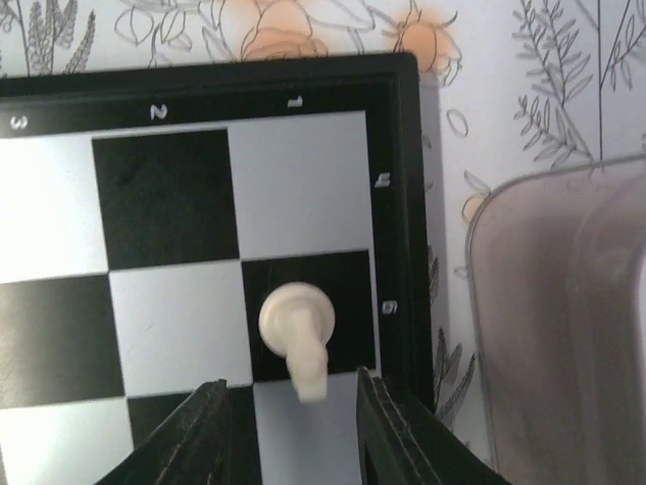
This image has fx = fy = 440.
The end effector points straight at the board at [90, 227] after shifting 5.1 cm left and 3.2 cm up.
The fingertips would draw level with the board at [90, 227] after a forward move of 2.2 cm.
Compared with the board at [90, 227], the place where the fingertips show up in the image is lower.
